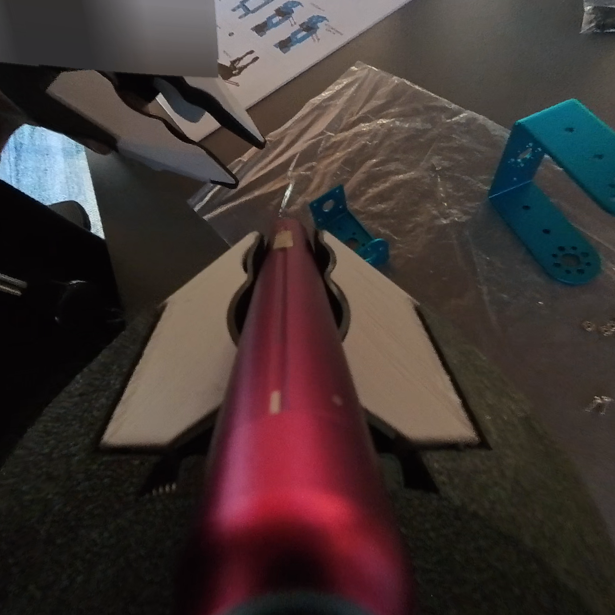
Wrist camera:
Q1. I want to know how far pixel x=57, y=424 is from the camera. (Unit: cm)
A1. About 7 cm.

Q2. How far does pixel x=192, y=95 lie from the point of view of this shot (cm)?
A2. I'd estimate 19 cm.

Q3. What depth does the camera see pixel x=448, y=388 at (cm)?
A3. 8 cm or so.

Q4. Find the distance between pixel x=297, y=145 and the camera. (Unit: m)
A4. Pixel x=297, y=145 sits about 0.25 m away.

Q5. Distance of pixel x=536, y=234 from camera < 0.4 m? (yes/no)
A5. yes

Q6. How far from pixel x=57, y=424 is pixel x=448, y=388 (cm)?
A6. Best guess: 7 cm.

